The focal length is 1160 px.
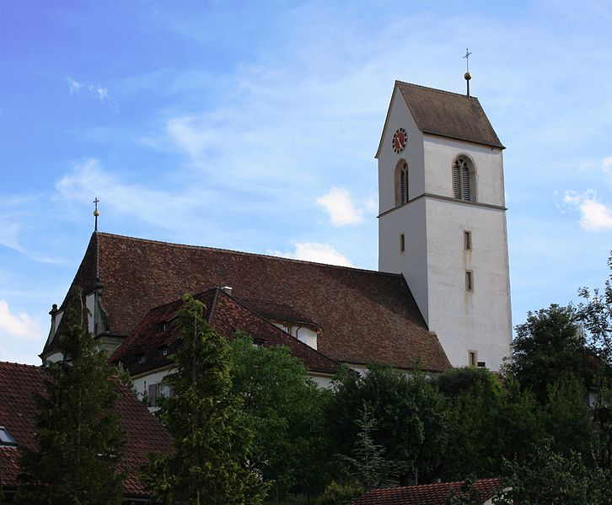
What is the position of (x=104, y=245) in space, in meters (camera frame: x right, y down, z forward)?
(-9.53, -0.32, 55.03)

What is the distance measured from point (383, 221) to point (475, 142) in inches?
276

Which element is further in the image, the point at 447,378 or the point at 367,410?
the point at 447,378

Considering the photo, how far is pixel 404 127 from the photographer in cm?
6775

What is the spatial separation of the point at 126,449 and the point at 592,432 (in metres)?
19.1

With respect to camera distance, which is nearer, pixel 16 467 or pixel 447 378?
pixel 16 467

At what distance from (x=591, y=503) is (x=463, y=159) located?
46326 mm

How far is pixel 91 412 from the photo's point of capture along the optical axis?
919 inches

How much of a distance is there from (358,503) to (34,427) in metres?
8.94

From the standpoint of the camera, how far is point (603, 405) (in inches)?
1633

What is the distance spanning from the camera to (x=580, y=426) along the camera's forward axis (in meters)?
40.0

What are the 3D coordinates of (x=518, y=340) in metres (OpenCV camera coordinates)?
(9.98, 4.11, 54.41)

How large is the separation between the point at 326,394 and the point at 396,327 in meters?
18.9

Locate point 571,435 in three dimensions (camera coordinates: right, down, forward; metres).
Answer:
(9.13, 6.30, 40.00)

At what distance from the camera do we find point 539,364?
2076 inches

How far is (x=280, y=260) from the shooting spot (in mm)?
61188

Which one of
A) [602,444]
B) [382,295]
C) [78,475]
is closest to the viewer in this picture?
[78,475]

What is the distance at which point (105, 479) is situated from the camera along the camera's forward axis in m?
22.8

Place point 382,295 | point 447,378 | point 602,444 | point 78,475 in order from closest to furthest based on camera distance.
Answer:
point 78,475
point 602,444
point 447,378
point 382,295

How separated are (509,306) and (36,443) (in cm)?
4508

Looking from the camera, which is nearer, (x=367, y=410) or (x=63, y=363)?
(x=63, y=363)

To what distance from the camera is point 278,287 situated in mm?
58438

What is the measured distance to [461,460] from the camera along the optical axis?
39.4 m
